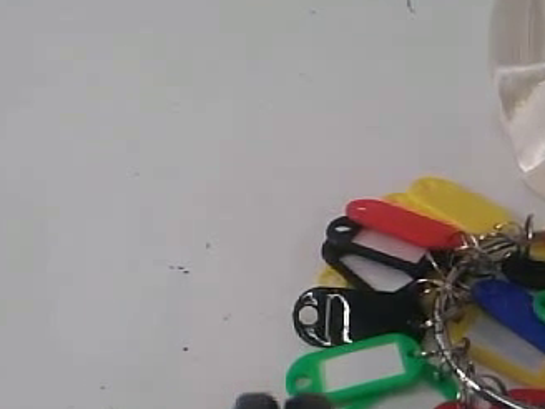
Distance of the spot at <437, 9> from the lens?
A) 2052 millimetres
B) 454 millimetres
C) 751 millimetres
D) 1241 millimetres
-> B)
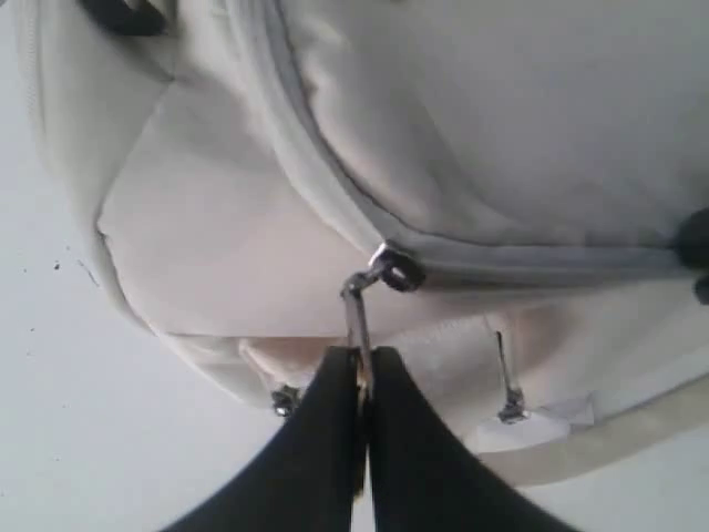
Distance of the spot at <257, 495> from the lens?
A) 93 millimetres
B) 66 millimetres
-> B)
